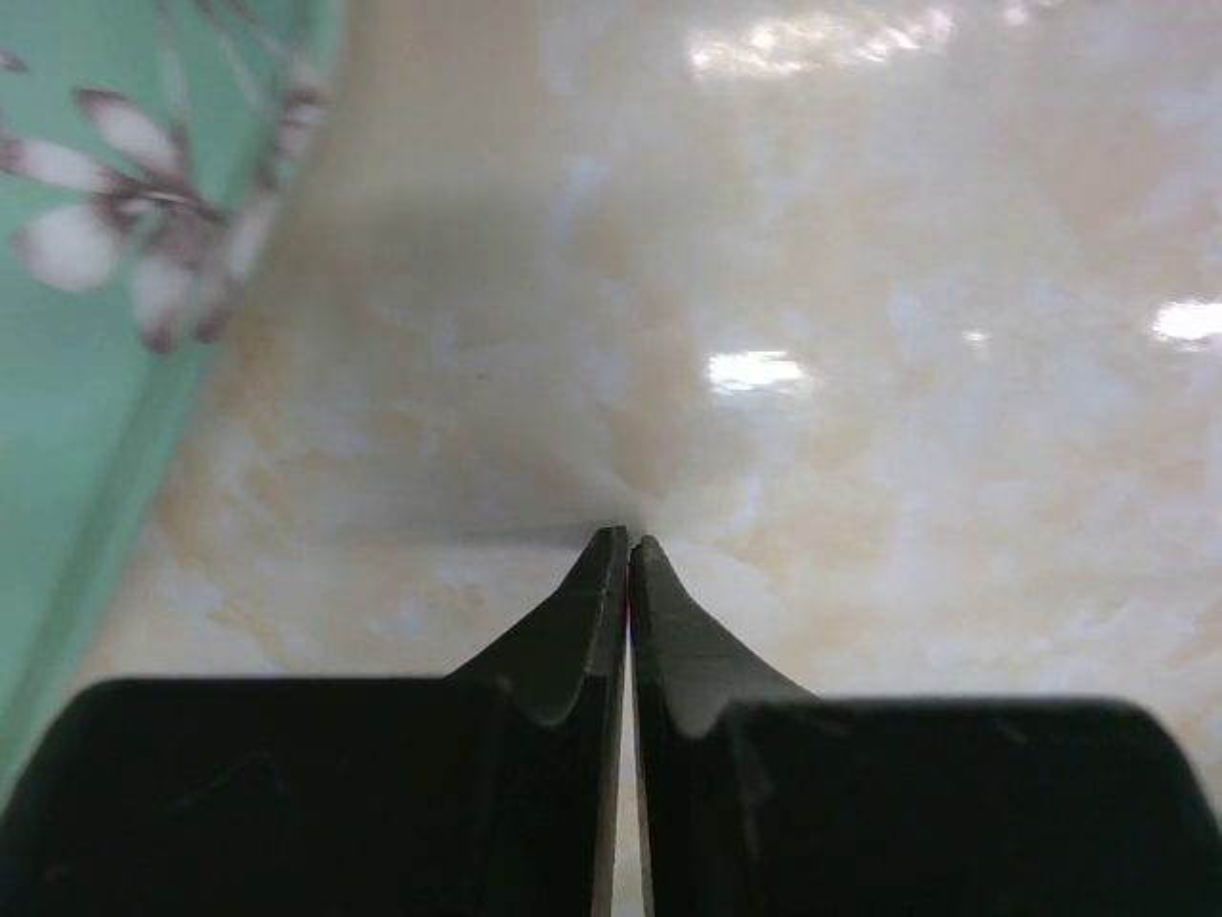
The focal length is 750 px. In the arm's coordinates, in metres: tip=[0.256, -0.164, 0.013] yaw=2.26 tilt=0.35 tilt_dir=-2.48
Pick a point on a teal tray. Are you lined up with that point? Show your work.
Teal tray: at (159, 125)
Where the gripper would land: (625, 546)
Error right in the image ≈ -0.065 m
Error up in the image ≈ 0.081 m
Image right, in the arm's axes = (cos(yaw), sin(yaw)) = (cos(2.26), sin(2.26)) = (-0.636, 0.772)
Image up, in the arm's axes = (-sin(yaw), cos(yaw)) = (-0.772, -0.636)
Move = error right * image right + error up * image up = -0.065 * (-0.636, 0.772) + 0.081 * (-0.772, -0.636) = (-0.021, -0.102) m
Goal = tip + move = (0.256, -0.164) + (-0.021, -0.102) = (0.235, -0.266) m
Length of the move = sqrt((-0.021)^2 + (-0.102)^2) = 0.104 m
Lined up (within 0.02 m)? 0.104 >= 0.02, so no
